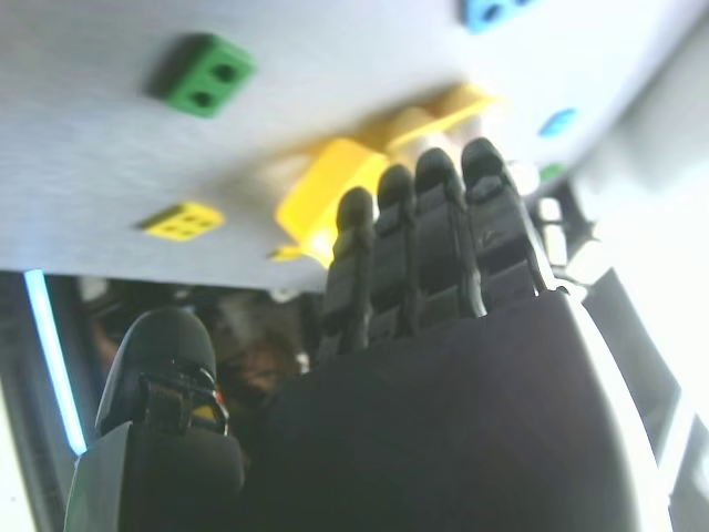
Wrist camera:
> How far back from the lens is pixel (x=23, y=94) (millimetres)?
About 150 mm
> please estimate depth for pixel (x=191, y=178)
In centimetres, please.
About 25.0 cm
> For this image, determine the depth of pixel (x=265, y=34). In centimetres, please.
About 17.2 cm
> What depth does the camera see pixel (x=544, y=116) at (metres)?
About 0.383 m
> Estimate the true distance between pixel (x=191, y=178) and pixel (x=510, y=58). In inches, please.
About 9.6 in
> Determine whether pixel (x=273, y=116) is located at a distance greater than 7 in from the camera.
Yes
